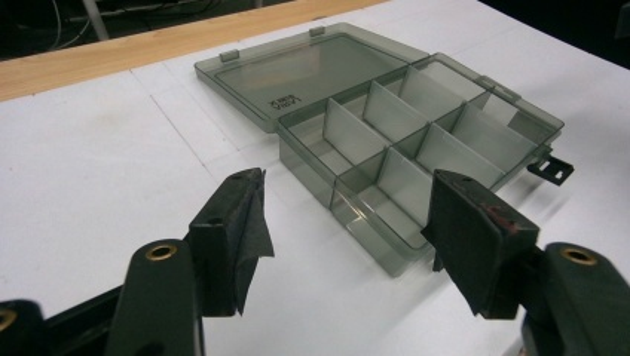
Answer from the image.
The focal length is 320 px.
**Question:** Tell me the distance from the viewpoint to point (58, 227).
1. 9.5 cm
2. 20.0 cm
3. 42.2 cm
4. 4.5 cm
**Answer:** 2

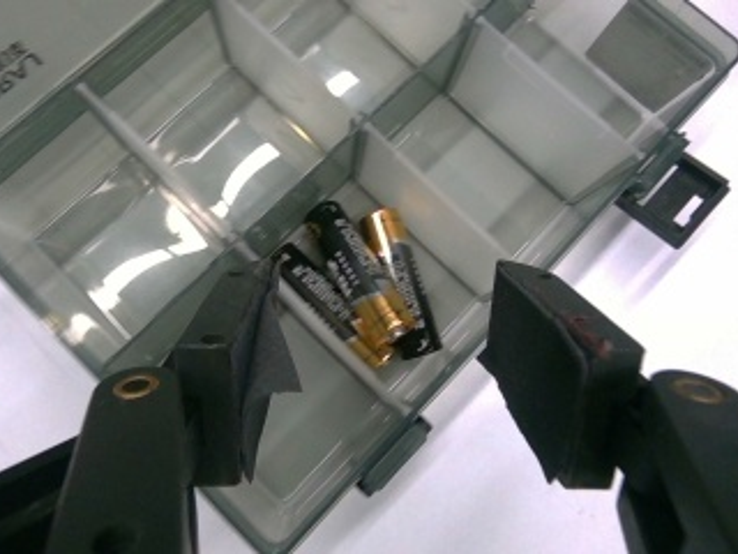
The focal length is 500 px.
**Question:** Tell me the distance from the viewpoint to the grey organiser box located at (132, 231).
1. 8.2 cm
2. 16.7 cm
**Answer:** 2

